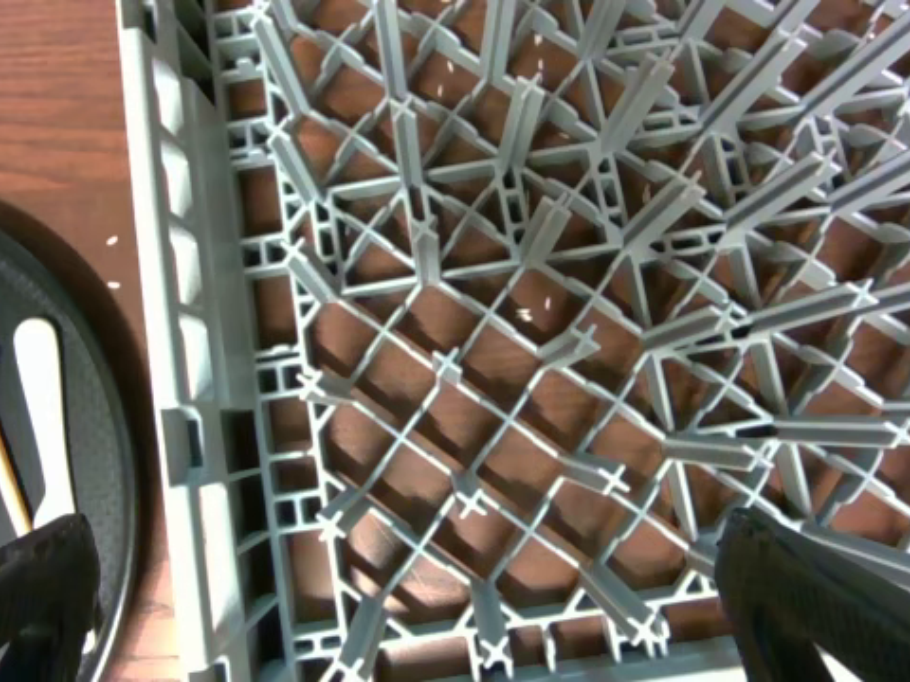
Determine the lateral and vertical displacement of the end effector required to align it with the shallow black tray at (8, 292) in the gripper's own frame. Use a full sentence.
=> It's 22.2 centimeters to the left and 4.6 centimeters down in the gripper's frame.
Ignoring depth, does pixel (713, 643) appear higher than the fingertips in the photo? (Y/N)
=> N.
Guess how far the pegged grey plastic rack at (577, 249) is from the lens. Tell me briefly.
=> Around 31.6 centimeters.
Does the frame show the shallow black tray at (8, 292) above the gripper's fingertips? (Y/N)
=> Y.
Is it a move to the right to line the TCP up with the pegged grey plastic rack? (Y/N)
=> Y.
